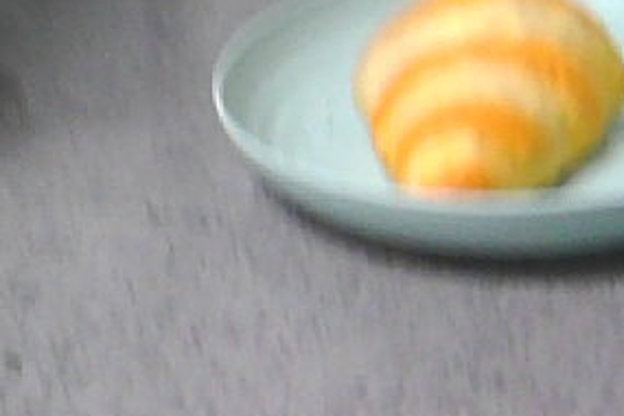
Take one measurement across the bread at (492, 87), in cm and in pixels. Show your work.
Actual size ≈ 7.6 cm
Endpoints: (373, 147), (606, 31)
Apparent size = √((606 − 373)² + (147 − 31)²) = 260 px
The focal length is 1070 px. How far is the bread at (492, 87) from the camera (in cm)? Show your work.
Depth = focal length × actual size / apparent size = 1070 × 7.6 / 260 = 31.3 cm
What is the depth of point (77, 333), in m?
0.275
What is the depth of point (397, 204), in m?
0.266
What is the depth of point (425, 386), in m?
0.244
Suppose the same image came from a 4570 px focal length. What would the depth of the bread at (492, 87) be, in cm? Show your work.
Depth = focal length × actual size / apparent size = 4570 × 7.6 / 260 = 133.6 cm
